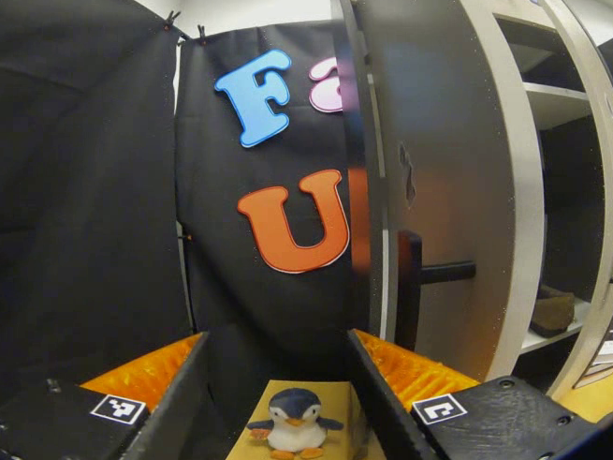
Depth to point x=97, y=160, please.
563 millimeters
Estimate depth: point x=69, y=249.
494 millimeters
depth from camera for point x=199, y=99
877 millimeters
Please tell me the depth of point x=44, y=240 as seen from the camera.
430 millimeters
